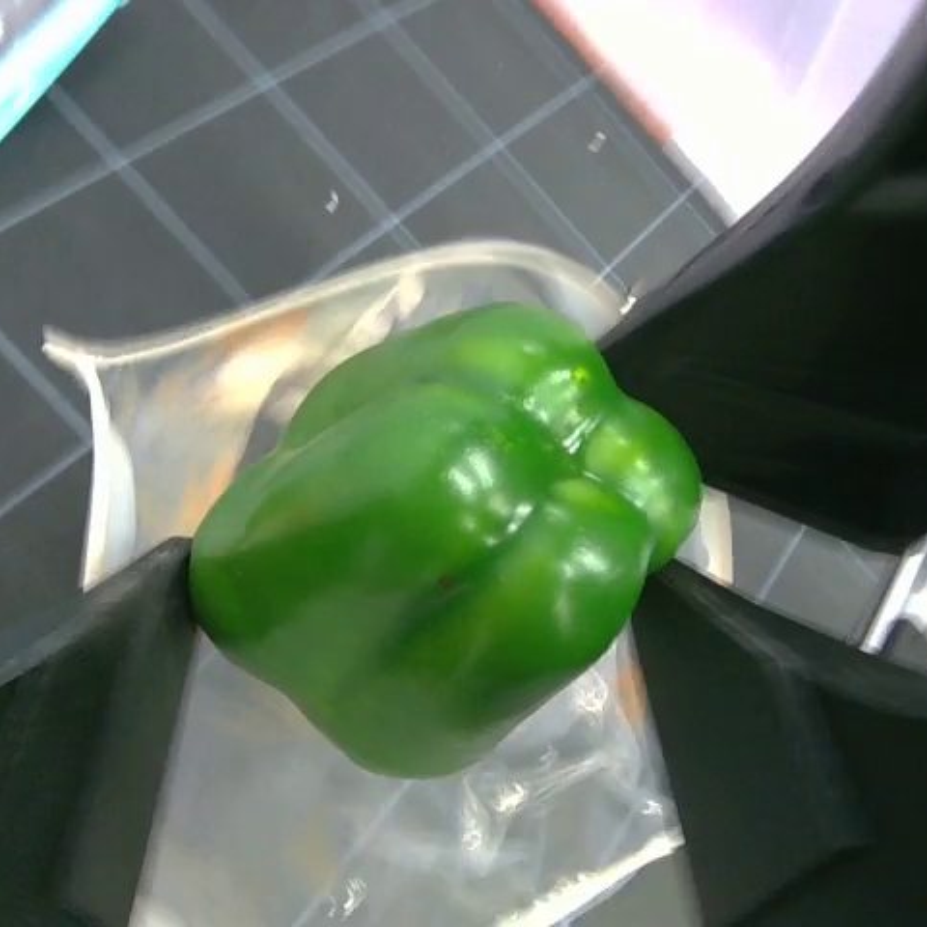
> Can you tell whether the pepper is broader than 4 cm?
yep
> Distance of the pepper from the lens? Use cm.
10.2 cm
